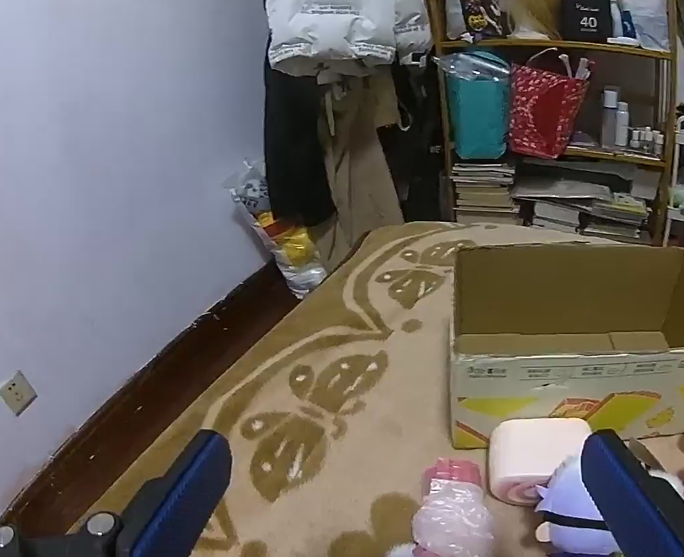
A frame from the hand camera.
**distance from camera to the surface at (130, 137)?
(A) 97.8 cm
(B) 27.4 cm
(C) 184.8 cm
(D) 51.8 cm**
A

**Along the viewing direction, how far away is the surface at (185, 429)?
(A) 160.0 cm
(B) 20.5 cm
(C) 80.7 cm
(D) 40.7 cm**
D

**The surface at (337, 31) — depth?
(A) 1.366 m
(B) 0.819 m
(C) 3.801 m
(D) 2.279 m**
B

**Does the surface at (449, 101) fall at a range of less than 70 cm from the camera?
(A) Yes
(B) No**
B

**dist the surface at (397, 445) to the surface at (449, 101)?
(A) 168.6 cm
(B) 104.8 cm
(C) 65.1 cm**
B

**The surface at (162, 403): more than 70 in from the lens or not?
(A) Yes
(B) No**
B

